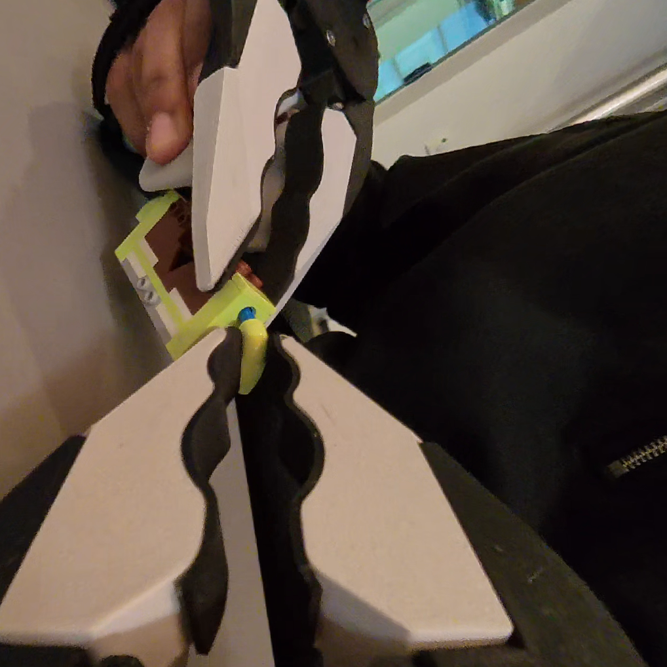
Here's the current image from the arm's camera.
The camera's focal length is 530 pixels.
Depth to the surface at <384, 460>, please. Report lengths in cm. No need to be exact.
9
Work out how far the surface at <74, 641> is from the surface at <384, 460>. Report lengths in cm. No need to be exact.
5
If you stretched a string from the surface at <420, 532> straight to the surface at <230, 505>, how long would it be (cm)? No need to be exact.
15
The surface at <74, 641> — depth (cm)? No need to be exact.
6
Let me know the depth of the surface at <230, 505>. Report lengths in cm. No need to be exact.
20
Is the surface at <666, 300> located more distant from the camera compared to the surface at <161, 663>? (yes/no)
Yes
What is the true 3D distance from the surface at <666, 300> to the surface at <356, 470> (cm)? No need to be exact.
24
